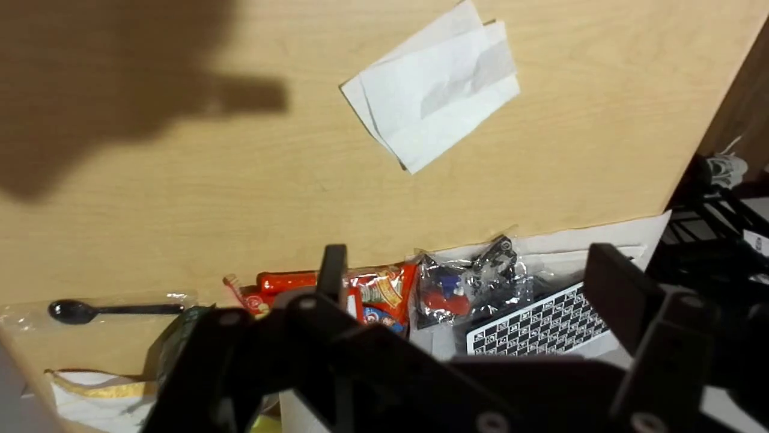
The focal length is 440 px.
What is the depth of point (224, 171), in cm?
45.3
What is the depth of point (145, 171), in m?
0.43
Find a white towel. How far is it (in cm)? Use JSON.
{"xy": [432, 90], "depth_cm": 45.7}
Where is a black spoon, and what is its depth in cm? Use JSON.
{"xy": [121, 310], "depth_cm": 52.3}
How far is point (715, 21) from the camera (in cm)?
49.5
